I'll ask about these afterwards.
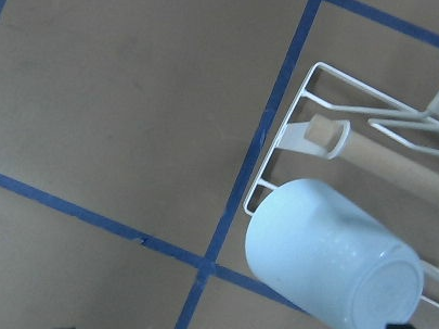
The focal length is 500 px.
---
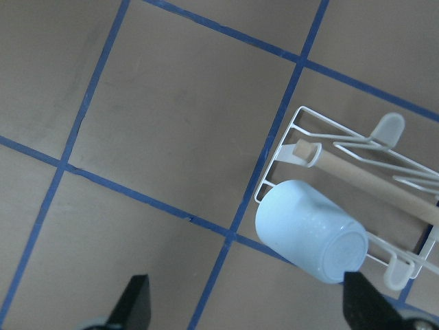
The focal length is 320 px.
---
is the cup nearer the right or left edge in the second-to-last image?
Right.

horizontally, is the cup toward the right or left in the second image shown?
Right.

